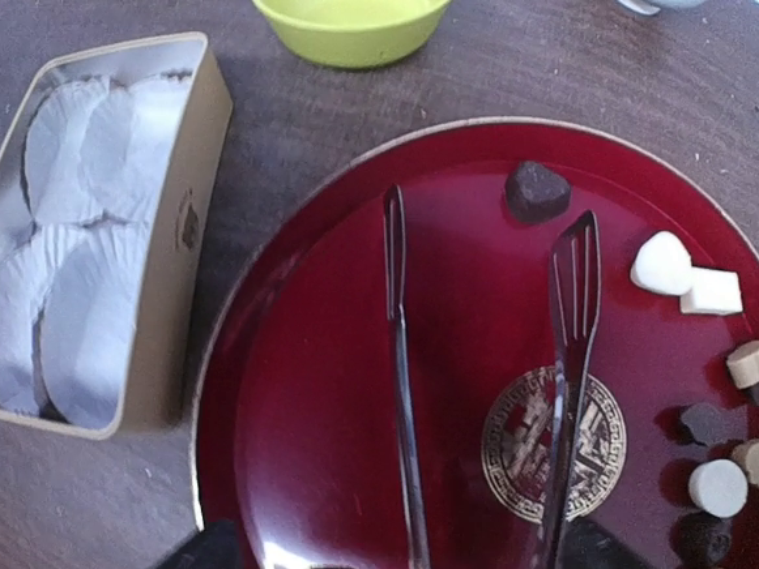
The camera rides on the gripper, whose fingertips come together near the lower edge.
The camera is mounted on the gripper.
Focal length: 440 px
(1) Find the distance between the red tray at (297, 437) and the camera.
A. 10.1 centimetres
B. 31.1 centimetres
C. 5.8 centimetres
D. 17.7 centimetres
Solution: D
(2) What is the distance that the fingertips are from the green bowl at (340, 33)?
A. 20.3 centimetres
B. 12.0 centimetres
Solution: A
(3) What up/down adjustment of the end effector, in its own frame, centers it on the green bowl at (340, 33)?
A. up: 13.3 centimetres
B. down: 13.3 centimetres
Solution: A
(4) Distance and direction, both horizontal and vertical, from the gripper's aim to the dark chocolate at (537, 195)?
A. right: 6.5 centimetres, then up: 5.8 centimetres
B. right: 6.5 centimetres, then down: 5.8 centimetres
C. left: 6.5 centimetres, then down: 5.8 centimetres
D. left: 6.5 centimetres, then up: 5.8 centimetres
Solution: A
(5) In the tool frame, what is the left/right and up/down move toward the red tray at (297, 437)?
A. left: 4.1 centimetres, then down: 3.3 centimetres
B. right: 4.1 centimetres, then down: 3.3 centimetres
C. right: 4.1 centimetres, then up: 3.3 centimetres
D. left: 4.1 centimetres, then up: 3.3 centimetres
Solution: A
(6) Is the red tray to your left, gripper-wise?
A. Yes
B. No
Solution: A
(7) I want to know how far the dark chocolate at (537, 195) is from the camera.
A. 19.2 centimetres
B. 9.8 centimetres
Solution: A
